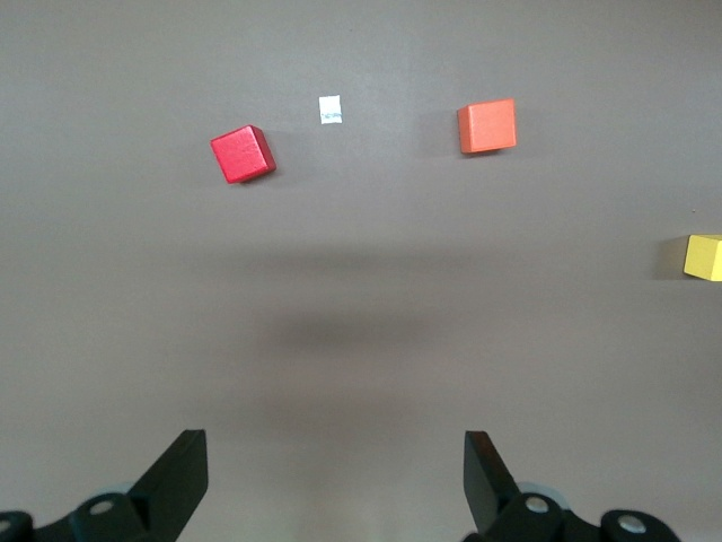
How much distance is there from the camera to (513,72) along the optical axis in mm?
497

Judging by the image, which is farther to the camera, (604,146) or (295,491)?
(295,491)

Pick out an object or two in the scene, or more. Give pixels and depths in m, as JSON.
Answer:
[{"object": "small white scrap", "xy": [329, 111], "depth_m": 0.504}, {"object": "yellow cube", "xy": [704, 256], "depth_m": 0.528}, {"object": "red cube", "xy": [243, 154], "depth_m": 0.472}]

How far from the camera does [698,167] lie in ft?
1.725

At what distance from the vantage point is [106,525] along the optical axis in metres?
0.097

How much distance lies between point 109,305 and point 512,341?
1.728 feet

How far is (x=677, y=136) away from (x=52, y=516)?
98.7 centimetres

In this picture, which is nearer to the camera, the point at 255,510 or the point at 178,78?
the point at 178,78

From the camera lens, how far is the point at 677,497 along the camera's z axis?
0.645 meters

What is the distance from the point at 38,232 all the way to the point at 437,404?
0.556 m

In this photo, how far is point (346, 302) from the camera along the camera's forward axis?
22.12 inches

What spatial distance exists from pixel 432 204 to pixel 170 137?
32.0cm

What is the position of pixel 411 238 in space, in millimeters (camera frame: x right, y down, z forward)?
(58, -46, 543)

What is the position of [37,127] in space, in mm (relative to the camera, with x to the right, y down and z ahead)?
(-379, -173, 503)

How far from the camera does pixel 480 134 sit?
0.470 meters

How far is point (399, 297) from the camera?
0.562 metres

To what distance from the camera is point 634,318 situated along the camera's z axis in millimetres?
574

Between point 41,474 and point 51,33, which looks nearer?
point 51,33
